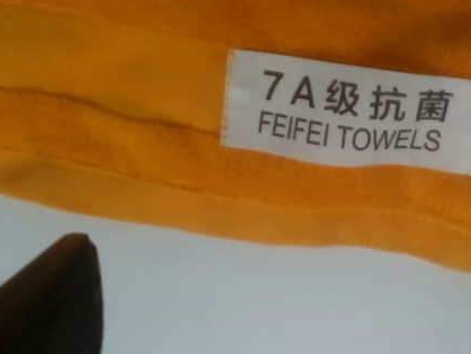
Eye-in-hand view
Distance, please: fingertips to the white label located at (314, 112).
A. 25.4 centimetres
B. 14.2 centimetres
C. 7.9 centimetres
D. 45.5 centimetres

C. 7.9 centimetres

